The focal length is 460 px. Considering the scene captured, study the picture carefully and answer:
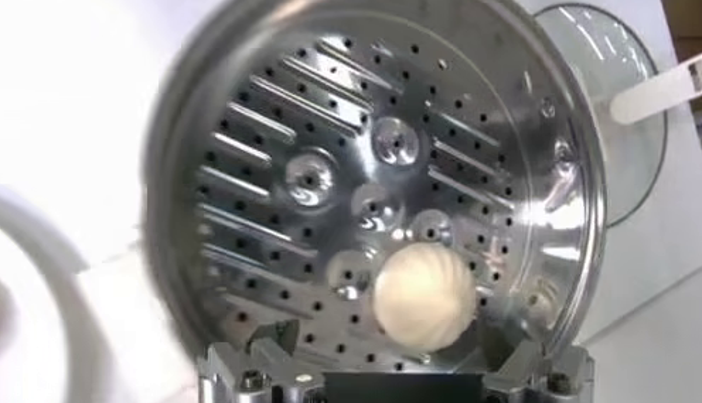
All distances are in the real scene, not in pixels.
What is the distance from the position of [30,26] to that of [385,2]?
0.313 metres

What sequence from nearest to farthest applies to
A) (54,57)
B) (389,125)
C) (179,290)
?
(179,290) → (389,125) → (54,57)

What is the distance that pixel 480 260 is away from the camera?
1.210 feet

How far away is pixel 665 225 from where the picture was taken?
0.623 meters

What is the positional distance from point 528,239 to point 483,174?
0.066m

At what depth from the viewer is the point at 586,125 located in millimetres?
317

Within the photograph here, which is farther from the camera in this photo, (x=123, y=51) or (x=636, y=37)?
(x=636, y=37)

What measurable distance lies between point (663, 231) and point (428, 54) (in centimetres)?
48.0

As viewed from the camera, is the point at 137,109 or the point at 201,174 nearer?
the point at 201,174

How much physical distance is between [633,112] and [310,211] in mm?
425

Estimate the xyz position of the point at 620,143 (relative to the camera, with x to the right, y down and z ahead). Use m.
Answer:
(0.360, -0.077, 0.606)

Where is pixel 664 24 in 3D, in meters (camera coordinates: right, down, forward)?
(0.440, -0.248, 0.639)

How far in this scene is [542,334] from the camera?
312mm

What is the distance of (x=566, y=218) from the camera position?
0.341 metres

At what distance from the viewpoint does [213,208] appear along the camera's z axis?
0.304 m

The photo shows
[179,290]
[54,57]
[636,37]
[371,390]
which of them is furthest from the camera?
[636,37]

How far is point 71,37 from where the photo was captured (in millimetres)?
422

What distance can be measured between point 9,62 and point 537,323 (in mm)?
478

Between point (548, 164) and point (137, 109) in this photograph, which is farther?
point (137, 109)

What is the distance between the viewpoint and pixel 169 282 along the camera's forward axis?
236 mm

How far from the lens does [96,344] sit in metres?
0.412

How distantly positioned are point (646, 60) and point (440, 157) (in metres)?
0.457

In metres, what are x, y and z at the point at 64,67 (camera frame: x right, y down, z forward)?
(-0.252, -0.118, 0.419)
